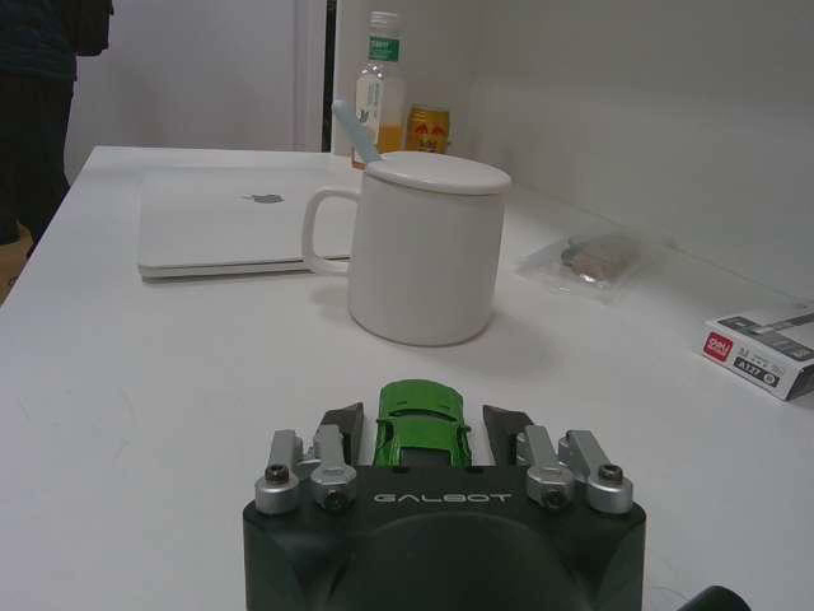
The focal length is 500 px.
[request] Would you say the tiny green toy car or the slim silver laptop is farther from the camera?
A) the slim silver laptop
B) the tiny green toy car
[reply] A)
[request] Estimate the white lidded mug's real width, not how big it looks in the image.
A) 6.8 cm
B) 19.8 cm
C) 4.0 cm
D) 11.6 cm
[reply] D)
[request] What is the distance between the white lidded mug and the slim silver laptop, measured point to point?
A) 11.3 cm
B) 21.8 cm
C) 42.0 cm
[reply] B)
